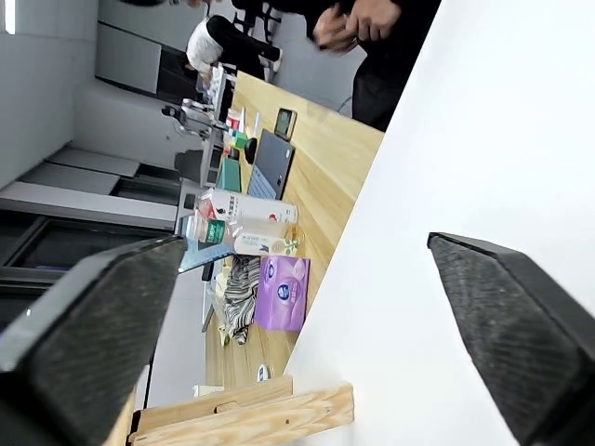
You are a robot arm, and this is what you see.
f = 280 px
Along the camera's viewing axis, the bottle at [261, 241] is 52.9 cm out.
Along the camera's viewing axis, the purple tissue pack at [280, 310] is 47.3 cm out.
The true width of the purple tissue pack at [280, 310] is 8.4 cm.
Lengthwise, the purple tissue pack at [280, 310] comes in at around 12.3 cm.
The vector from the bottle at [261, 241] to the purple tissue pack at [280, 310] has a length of 13.4 cm.
